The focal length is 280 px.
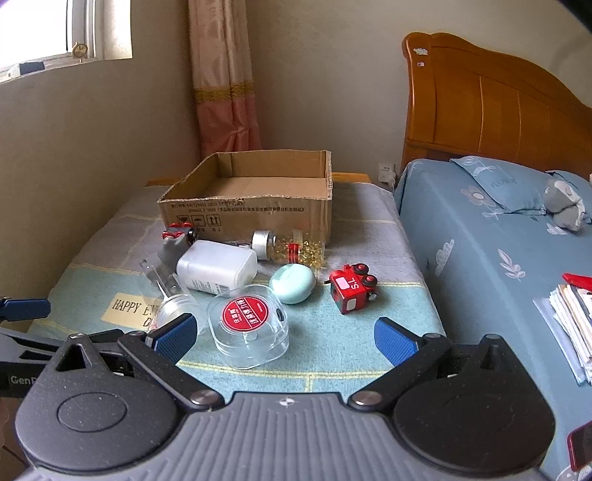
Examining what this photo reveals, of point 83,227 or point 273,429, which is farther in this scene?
point 83,227

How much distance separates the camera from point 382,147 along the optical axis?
1261mm

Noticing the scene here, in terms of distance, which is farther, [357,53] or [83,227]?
[357,53]

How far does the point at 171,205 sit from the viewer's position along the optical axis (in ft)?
1.222

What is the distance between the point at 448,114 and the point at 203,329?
124.7 cm

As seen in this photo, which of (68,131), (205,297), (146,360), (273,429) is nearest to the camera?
(273,429)

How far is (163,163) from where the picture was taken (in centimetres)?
81.2

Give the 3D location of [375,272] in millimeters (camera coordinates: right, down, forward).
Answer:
(117, 24, 356)

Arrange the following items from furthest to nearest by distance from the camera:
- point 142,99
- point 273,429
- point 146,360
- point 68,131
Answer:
1. point 142,99
2. point 68,131
3. point 146,360
4. point 273,429

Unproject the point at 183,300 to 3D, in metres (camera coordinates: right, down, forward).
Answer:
(-0.104, 0.046, 0.258)

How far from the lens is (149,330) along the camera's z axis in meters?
0.283

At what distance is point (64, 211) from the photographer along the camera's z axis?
41.8 cm

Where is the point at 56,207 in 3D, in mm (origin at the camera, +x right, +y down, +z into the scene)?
(-457, -93, 395)

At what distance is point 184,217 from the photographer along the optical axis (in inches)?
15.07

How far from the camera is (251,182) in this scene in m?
0.567

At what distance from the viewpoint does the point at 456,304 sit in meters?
0.636

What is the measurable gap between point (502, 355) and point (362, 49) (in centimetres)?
135.7

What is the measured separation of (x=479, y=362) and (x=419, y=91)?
1.236 meters

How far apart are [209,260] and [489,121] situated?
135.0 centimetres

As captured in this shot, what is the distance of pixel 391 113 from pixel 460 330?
41.14 inches

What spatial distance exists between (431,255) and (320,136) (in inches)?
31.35

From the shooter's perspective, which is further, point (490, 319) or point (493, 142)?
point (493, 142)

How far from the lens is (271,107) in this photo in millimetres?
1191
